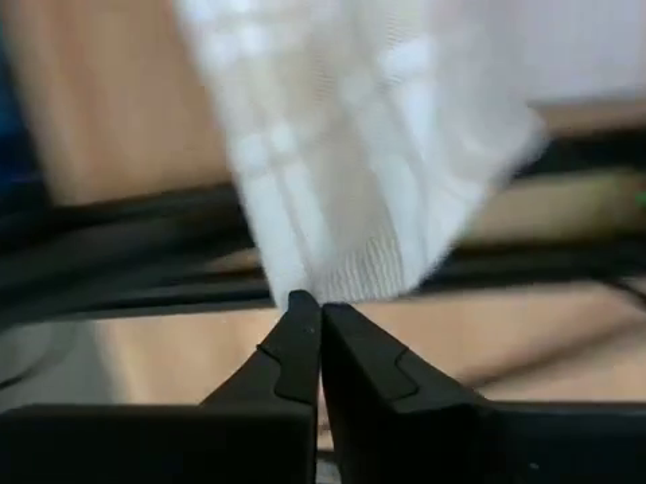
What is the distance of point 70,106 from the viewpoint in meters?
0.26

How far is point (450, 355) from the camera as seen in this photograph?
0.849 feet

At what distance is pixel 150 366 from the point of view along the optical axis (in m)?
0.29

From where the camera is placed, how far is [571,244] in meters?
0.23

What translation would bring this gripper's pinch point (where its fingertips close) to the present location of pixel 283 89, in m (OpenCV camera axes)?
(-0.022, -0.096, 0.111)

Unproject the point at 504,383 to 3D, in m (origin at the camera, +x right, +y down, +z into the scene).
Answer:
(0.103, 0.081, 0.257)

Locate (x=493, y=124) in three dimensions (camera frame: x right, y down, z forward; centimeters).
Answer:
(8.1, -5.6, 21.4)

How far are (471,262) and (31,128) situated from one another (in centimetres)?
28.5

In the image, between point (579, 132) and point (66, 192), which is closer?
point (579, 132)

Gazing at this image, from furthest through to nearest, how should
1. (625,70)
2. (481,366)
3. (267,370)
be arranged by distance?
(481,366) > (625,70) > (267,370)

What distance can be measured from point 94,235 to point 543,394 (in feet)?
0.93

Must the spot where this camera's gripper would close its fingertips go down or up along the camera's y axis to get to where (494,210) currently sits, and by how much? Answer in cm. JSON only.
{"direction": "up", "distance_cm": 3.5}

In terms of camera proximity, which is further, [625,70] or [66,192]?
[66,192]

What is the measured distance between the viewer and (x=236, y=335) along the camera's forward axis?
0.27m

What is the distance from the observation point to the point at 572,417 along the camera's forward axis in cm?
3.8

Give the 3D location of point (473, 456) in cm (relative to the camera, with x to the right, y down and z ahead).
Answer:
(1.3, 1.9, 3.9)

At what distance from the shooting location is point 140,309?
27.0cm

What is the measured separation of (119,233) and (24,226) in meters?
0.07

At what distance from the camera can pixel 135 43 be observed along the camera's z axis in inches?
9.62

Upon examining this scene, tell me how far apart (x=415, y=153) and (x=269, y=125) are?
0.07 meters

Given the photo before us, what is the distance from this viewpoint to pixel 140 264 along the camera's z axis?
0.26 m

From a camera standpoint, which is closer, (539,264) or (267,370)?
(267,370)

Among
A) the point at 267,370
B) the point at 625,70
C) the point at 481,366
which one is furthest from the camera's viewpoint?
the point at 481,366

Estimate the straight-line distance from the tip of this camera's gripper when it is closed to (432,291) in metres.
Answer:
0.14

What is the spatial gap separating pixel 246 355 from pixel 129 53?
195mm

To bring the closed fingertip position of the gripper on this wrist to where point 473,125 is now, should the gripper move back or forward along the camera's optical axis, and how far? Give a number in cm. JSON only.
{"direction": "forward", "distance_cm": 10.4}

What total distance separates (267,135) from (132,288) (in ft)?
0.43
